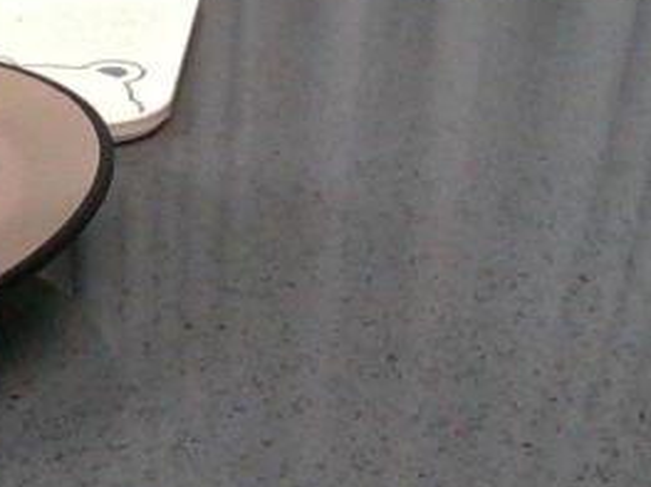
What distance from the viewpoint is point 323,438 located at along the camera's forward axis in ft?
0.91

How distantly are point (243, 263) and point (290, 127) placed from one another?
12.8cm

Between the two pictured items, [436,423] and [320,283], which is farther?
[320,283]

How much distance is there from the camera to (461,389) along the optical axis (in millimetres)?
304

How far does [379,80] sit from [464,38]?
0.10 meters

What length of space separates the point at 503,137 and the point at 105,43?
22.5 cm

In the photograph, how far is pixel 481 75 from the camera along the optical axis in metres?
0.56

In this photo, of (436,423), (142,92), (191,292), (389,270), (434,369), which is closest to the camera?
(436,423)

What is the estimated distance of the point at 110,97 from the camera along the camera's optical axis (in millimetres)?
476

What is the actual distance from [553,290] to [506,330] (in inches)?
1.36

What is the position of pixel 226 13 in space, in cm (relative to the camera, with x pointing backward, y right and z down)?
(-61.9, -6.3, -14.5)

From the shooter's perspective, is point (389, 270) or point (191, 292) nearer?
point (191, 292)

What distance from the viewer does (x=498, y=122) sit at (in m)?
0.49

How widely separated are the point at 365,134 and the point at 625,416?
0.21 metres

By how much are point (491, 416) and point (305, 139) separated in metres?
0.20

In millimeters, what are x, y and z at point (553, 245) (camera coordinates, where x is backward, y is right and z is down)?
(-390, 86, 1)

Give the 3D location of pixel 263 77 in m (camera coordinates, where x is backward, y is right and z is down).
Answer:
(-0.524, -0.034, -0.088)

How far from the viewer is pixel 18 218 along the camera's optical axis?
0.953 feet

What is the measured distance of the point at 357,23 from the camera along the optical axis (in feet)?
2.04

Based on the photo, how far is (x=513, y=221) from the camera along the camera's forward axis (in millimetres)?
404

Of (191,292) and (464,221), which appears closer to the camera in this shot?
(191,292)

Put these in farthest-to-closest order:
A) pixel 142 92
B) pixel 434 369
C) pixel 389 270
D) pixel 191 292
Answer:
pixel 142 92, pixel 389 270, pixel 191 292, pixel 434 369

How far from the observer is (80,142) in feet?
1.06
